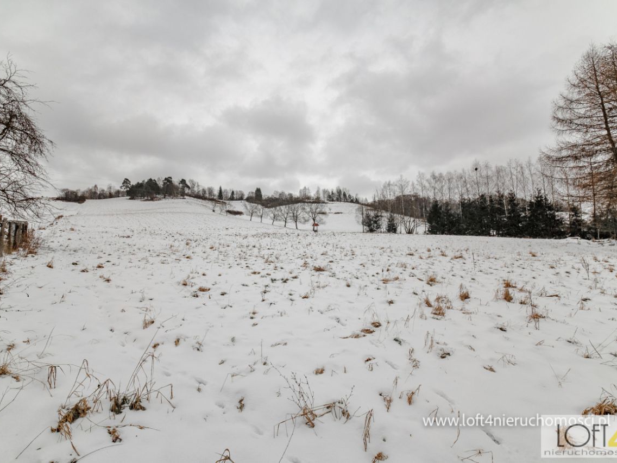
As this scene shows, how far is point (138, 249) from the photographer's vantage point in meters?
12.3

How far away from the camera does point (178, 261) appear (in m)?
9.53

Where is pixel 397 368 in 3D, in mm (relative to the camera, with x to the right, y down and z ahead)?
(1202, 1859, 3305)

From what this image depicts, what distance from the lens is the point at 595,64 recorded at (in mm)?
14530

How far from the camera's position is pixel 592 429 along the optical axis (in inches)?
96.5

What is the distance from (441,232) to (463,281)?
1599 inches

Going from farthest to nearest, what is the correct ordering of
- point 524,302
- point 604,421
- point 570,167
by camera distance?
point 570,167 → point 524,302 → point 604,421

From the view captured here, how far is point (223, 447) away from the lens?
2153 millimetres

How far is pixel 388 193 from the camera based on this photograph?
205 feet

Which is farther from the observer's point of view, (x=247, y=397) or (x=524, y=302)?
(x=524, y=302)

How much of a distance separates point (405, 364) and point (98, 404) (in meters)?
3.63

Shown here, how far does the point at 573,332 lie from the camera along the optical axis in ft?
14.1

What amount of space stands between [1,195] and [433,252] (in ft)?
60.3

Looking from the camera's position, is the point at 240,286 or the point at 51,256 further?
the point at 51,256

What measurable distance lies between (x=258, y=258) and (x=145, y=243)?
9238 mm

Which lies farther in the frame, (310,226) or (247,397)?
(310,226)

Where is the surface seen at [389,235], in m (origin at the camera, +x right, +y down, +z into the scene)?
(8.60, 0.45, 26.03)

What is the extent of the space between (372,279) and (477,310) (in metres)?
2.90

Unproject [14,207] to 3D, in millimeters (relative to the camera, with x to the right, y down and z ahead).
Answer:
(-10464, -856, 8557)

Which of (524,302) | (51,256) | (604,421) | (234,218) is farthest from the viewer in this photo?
(234,218)

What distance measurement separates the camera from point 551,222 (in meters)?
35.2

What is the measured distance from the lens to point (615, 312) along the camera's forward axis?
17.0 feet

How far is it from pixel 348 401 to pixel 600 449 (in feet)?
7.47
